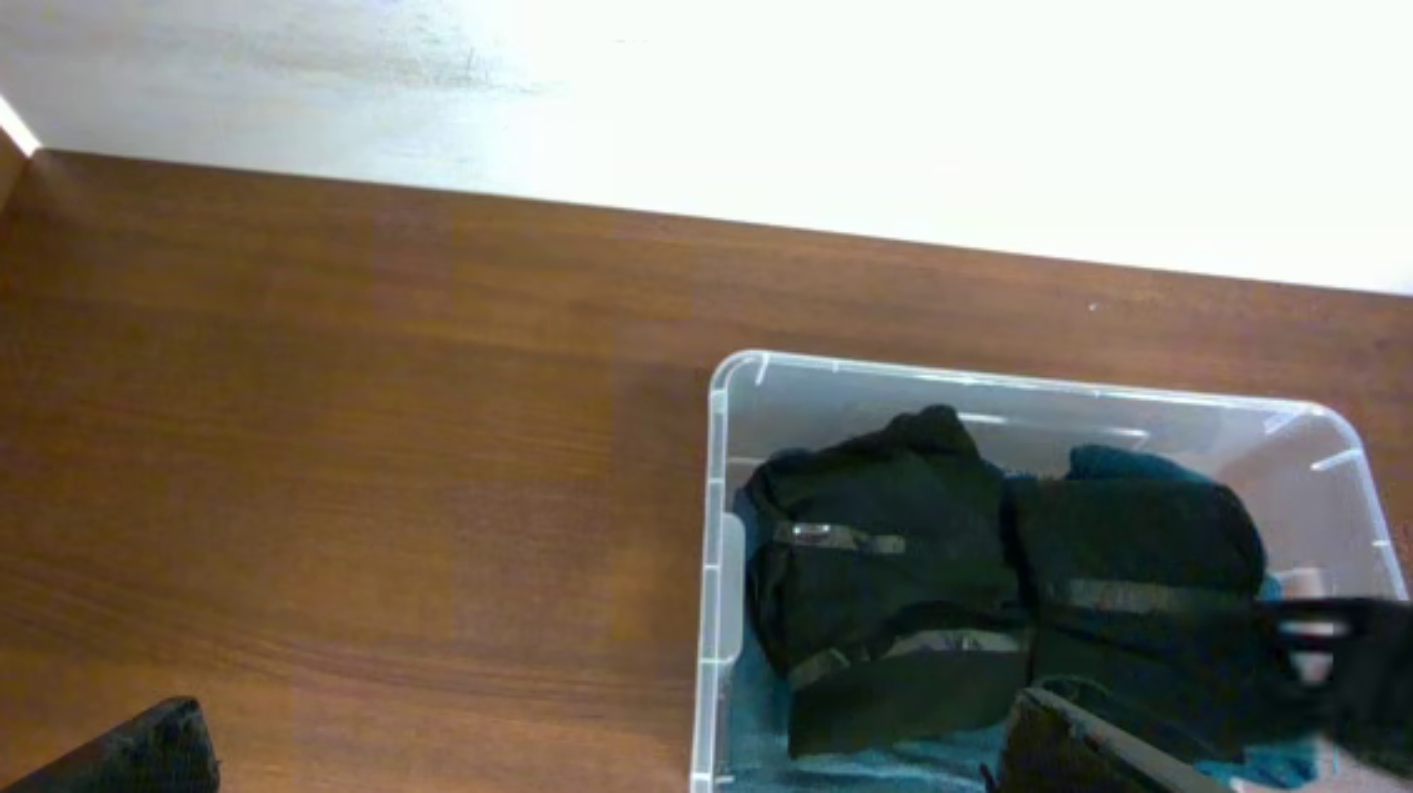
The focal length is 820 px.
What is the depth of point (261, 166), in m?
0.711
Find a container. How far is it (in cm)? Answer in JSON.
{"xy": [1276, 449], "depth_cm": 51.9}
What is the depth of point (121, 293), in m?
0.661
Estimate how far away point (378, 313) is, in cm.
65.8
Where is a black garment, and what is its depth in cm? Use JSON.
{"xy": [889, 614], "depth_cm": 44.6}
